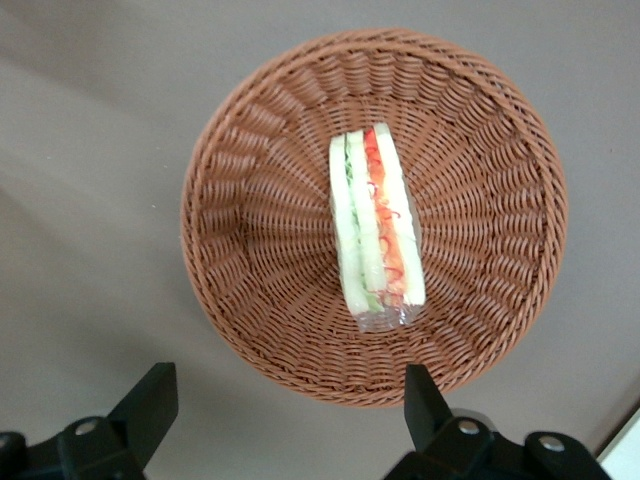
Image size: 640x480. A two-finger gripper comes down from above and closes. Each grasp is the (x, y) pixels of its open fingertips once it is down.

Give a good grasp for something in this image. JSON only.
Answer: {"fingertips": [[315, 258], [442, 243]]}

